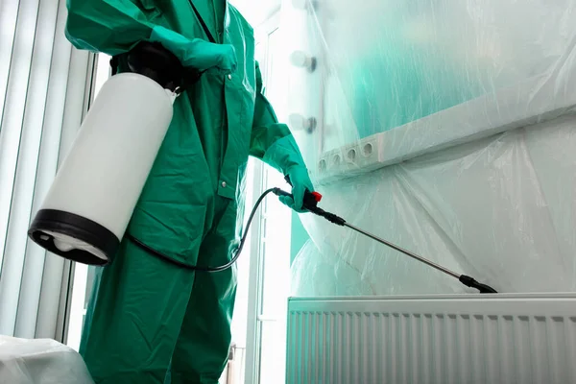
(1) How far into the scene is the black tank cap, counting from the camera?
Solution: 1.52 m.
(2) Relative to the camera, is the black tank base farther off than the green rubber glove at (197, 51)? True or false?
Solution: False.
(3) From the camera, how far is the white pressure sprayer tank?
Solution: The camera is 1.39 m from the white pressure sprayer tank.
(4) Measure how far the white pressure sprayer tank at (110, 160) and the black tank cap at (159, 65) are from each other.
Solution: That's roughly 0.27 m.
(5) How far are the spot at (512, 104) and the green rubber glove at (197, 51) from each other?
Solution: I'd say 0.72 m.
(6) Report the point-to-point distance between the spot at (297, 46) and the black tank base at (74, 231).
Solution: About 1.05 m apart.
